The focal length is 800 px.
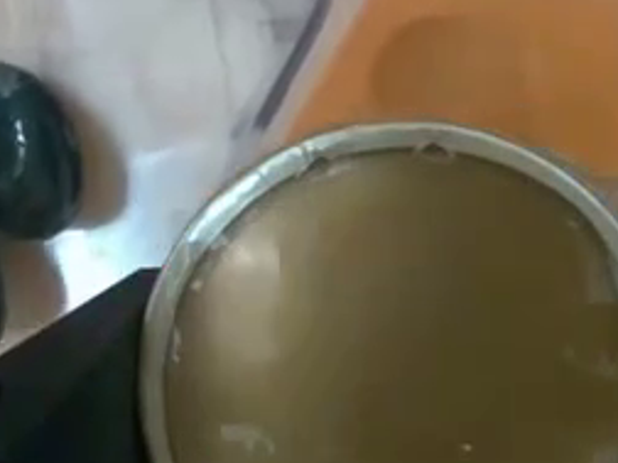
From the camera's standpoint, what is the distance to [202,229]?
0.09m

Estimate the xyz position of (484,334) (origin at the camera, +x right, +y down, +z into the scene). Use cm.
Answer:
(1.9, 1.1, 8.9)

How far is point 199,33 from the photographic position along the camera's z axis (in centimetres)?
24.4

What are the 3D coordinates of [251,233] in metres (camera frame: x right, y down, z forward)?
(-0.006, 0.000, 0.090)

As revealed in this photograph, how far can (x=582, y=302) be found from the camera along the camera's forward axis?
87 mm

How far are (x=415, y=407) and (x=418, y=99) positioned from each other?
0.546 ft

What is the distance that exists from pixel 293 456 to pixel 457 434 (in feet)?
0.06

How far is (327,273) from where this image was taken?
89mm

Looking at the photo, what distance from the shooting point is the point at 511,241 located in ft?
0.29

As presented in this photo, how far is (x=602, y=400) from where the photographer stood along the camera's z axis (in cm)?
8.7

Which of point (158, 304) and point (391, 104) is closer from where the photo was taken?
point (158, 304)

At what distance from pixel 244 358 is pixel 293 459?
0.01 meters

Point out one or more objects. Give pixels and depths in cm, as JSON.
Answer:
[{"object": "can", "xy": [408, 358], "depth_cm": 8.9}]

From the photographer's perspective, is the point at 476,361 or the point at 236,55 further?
the point at 236,55

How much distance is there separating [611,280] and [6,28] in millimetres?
215

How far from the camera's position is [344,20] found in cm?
24.3

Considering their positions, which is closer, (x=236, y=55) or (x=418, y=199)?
(x=418, y=199)

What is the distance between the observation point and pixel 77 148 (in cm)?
23.1
